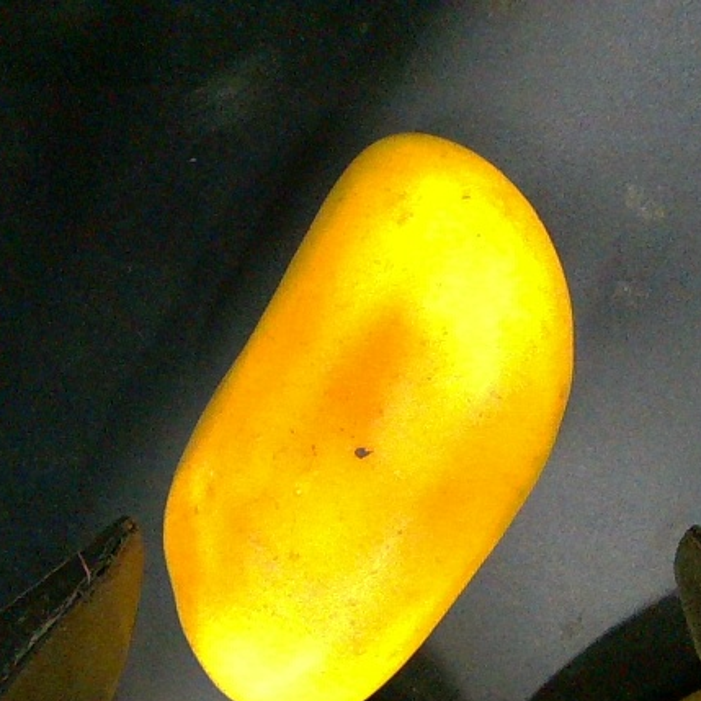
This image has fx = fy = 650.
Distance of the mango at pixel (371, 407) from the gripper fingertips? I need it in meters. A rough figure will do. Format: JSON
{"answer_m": 0.02}
